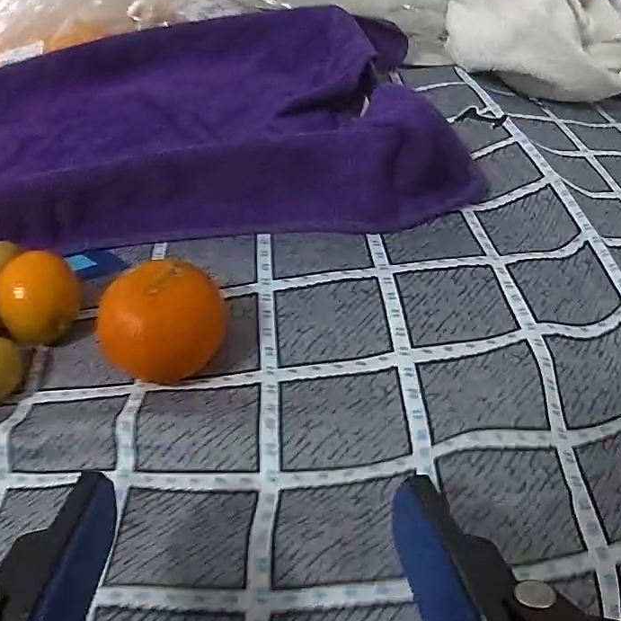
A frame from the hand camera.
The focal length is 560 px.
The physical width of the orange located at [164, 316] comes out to 3.9 cm.
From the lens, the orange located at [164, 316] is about 16.1 cm away.
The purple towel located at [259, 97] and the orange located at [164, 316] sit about 19.5 cm from each other.
